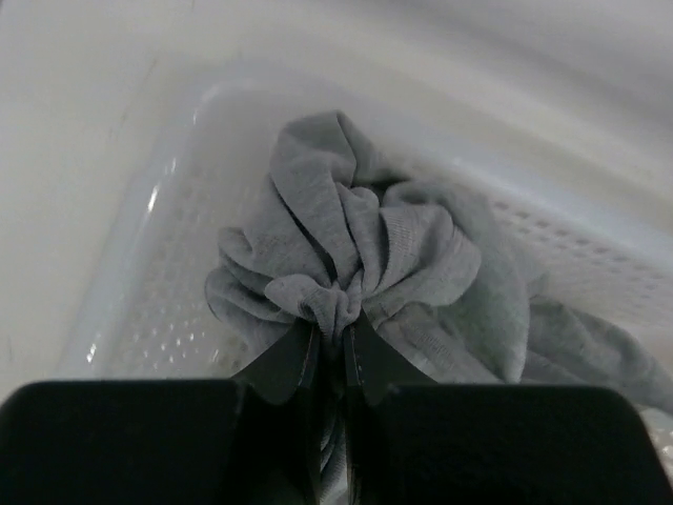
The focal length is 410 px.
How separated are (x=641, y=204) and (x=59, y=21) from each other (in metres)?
0.40

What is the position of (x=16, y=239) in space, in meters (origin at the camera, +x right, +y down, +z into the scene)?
(-0.210, -0.013, 0.265)

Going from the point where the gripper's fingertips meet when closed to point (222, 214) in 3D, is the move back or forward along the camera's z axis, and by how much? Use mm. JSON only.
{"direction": "forward", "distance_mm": 104}

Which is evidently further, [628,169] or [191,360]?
[628,169]

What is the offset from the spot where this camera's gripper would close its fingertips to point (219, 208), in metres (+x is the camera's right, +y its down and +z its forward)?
(-0.072, -0.048, 0.103)

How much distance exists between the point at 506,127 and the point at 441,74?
2.19 inches

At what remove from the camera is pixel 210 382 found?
0.04 metres

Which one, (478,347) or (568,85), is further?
(568,85)

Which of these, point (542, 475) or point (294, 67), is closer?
point (542, 475)

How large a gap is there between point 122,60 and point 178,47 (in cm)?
3.6

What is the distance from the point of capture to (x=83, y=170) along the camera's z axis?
26.3cm

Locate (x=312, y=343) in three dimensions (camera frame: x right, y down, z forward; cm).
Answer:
(-0.6, 2.0, 10.0)

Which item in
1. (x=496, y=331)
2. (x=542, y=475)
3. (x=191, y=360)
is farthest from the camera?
(x=191, y=360)

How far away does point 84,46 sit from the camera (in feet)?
0.84

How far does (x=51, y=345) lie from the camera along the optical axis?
0.27 m

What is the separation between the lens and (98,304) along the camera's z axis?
10.00 inches

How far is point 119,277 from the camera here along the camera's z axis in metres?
0.24

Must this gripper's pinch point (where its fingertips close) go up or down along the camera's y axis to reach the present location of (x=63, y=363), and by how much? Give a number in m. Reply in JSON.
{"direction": "down", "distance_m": 0.052}

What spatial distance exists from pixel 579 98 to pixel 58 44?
338mm

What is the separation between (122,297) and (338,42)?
0.20 meters

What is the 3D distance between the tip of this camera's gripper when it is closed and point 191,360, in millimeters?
147

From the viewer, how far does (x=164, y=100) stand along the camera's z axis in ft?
0.86

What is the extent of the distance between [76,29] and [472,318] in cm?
29.0

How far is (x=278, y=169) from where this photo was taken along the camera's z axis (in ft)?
0.47

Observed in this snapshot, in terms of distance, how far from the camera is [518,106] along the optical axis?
0.27 m

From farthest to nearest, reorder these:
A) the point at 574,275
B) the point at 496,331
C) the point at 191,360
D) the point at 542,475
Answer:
the point at 191,360
the point at 574,275
the point at 496,331
the point at 542,475

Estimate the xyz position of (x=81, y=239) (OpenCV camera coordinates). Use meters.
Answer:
(-0.168, -0.013, 0.266)
